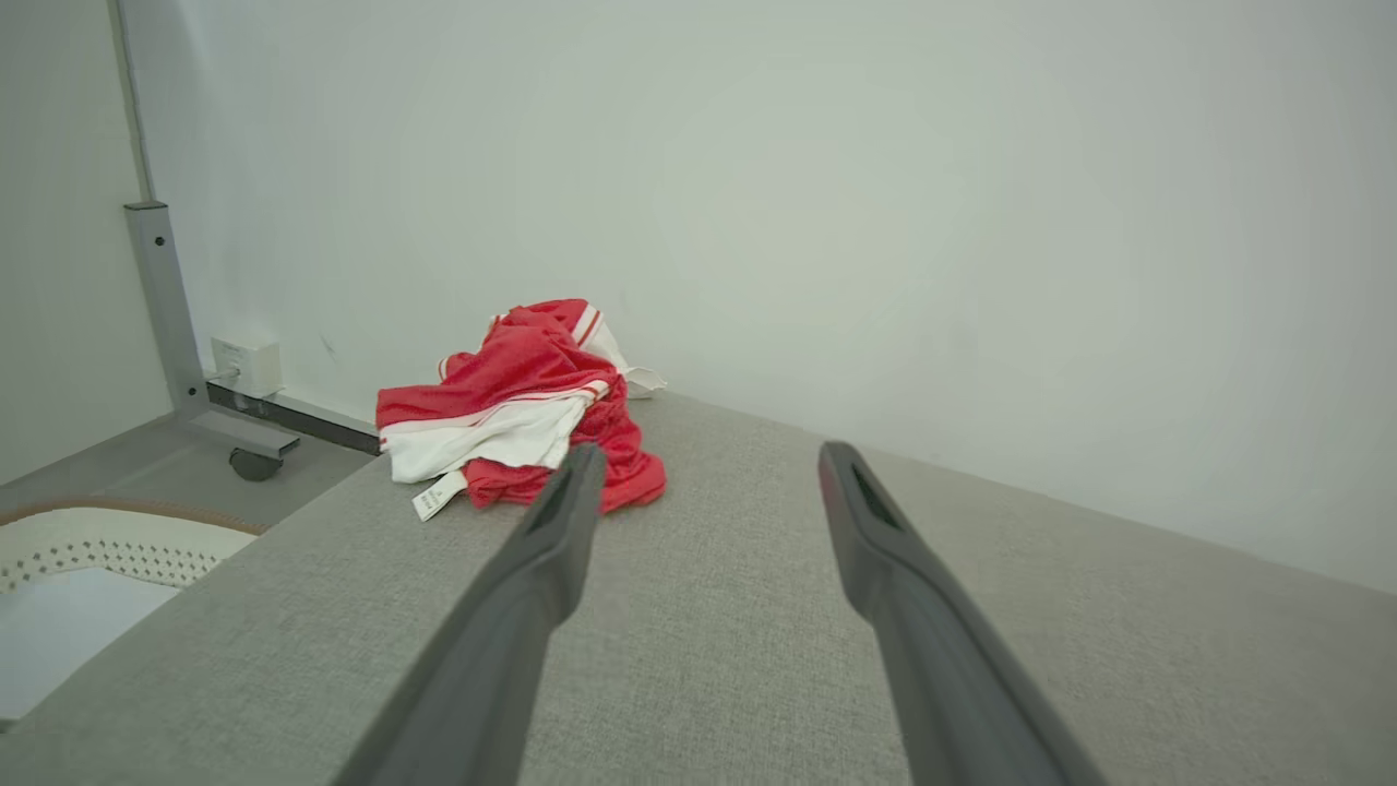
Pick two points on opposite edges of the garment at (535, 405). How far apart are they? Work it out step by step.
Actual size ~ 16.1 cm
Edges: (378, 405), (625, 405)
Apparent size = 625 - 378 = 247 px
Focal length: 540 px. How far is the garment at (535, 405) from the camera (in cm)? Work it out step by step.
Depth = focal length * actual size / apparent size = 540 * 16.1 / 247 = 35.2 cm
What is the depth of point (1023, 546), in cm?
35.8
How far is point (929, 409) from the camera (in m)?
0.644
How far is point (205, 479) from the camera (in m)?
0.754
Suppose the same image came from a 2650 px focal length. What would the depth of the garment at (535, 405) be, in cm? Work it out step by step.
Depth = focal length * actual size / apparent size = 2650 * 16.1 / 247 = 172.7 cm
